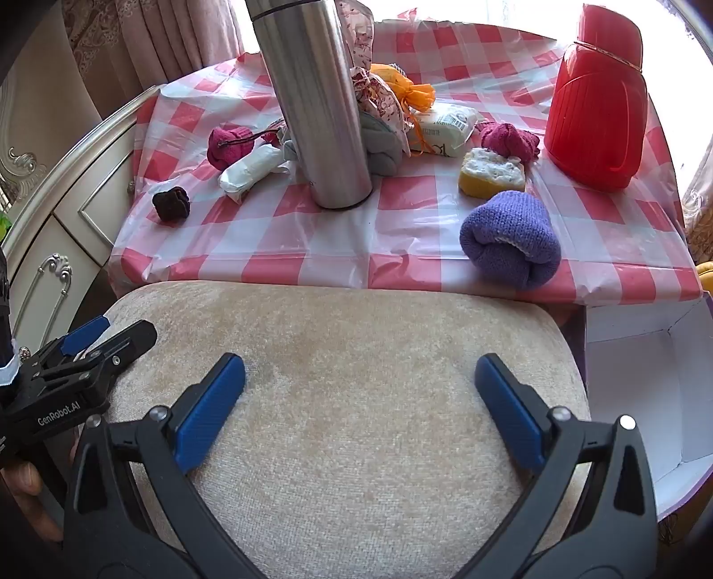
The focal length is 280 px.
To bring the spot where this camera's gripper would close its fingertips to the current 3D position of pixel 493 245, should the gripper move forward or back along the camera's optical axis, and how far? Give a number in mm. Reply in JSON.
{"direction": "forward", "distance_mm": 27}

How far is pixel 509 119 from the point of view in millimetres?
341

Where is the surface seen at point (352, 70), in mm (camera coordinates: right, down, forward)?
(-7, -185, 195)

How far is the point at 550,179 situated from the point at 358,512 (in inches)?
13.15

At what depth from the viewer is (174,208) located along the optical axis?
296 millimetres

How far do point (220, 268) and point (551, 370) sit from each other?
0.872 feet

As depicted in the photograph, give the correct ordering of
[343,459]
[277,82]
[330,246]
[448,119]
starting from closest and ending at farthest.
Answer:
[343,459], [277,82], [330,246], [448,119]

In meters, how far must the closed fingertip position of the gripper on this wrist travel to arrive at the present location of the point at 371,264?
0.09

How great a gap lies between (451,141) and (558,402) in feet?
0.89

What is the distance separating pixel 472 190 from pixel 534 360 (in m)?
0.17

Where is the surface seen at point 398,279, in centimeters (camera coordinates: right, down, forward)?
(2.8, 0.1, 19.9)

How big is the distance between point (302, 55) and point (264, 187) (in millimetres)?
194

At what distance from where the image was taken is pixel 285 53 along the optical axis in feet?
0.46

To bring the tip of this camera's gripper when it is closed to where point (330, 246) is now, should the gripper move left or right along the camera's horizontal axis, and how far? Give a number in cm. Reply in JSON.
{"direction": "left", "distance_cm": 2.6}

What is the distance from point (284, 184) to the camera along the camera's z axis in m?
0.31

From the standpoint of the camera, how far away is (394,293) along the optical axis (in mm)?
175

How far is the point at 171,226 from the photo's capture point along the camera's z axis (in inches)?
12.20

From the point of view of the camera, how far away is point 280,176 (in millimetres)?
321

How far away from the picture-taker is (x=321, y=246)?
231 mm

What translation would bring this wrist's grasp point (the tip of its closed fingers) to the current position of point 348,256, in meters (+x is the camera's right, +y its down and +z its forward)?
(-0.010, -0.054, 0.091)

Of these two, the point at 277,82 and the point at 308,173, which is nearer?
the point at 277,82

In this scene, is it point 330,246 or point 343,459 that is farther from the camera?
point 330,246

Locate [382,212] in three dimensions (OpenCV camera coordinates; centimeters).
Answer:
(2.0, -5.9, 24.4)

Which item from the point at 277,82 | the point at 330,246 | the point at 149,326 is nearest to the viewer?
the point at 149,326

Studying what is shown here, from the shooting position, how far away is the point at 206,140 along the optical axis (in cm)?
41.4

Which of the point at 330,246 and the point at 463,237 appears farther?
the point at 330,246

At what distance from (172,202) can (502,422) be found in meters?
0.39
